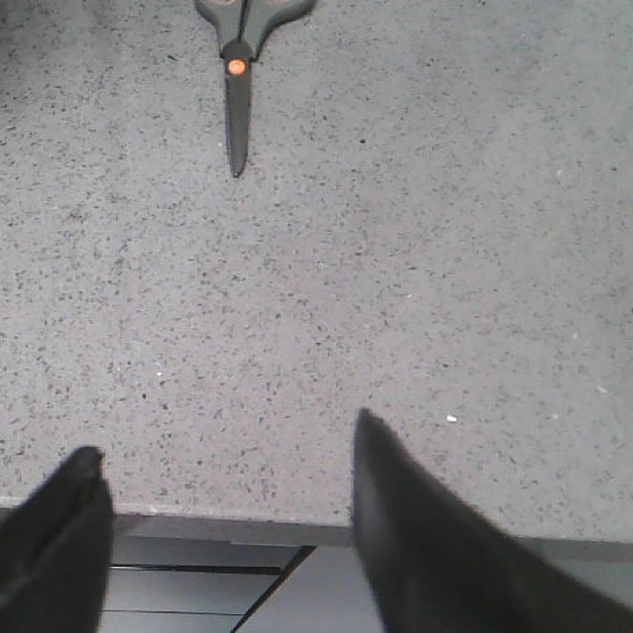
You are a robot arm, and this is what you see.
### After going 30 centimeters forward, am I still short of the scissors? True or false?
True

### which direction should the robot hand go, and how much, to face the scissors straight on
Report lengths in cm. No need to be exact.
Go 1 centimeter to the right and 9 centimeters up.

